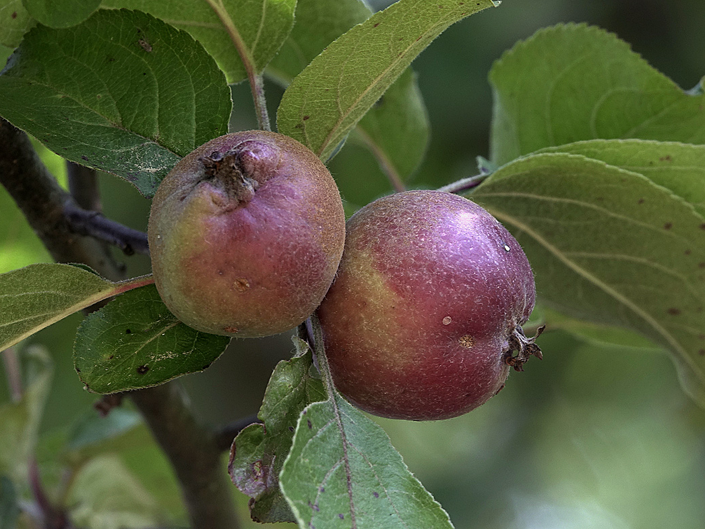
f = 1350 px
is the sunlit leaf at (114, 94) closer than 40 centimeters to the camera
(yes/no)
Yes.

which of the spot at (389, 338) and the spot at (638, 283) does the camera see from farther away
The spot at (638, 283).

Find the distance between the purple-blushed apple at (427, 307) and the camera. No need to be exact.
31 centimeters.

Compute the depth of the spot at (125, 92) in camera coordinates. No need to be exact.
33 centimeters.

